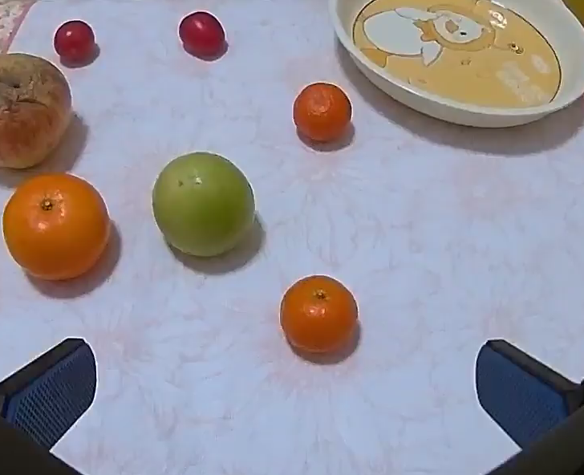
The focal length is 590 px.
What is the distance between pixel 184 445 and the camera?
0.266 m

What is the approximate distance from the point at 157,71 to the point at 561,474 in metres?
0.397

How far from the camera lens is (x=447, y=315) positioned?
1.014ft

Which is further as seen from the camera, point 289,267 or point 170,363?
point 289,267

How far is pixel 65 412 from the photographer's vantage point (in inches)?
4.58

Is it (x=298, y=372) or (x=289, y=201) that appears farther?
(x=289, y=201)

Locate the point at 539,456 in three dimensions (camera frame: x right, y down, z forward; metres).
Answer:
(0.031, 0.028, 0.068)

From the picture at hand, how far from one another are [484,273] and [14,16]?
1.383 feet

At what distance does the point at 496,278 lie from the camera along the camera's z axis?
322 millimetres

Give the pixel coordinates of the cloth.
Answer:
[434,232]

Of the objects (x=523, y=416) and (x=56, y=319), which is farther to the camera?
(x=56, y=319)

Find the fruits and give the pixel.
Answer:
(57, 228)

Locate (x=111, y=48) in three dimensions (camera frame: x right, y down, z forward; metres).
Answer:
(-0.137, -0.142, 0.423)

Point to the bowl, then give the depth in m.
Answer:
(466, 107), 0.349 m

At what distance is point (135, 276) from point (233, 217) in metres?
0.065

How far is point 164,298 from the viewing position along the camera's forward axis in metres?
0.310

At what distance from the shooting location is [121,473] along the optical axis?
0.839ft

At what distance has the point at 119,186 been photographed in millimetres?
350

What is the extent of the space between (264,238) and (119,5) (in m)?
0.261

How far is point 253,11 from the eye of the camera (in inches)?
17.78
